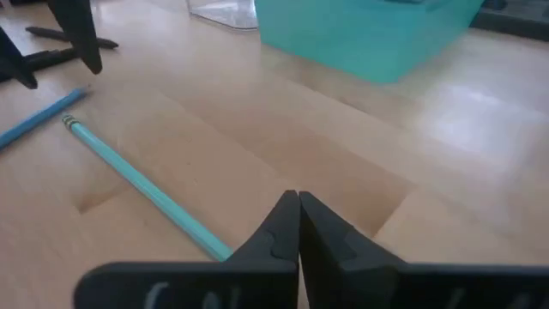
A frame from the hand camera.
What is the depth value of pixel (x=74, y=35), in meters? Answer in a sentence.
Pixel (x=74, y=35) appears at a camera distance of 0.192 meters.
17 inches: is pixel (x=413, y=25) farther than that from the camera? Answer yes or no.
No.
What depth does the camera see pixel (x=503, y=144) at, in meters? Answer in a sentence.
Relative to the camera, pixel (x=503, y=144) sits at a depth of 0.190 meters.
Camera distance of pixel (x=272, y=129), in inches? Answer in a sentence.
Seen from the camera, pixel (x=272, y=129) lies at a depth of 8.0 inches.
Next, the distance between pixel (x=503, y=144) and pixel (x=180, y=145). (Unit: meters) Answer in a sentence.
Measured in 3D, the distance from pixel (x=503, y=144) to pixel (x=180, y=145) is 0.224 meters.
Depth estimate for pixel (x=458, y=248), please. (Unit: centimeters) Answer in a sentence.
The distance between the lens and pixel (x=458, y=248) is 13.0 centimeters.
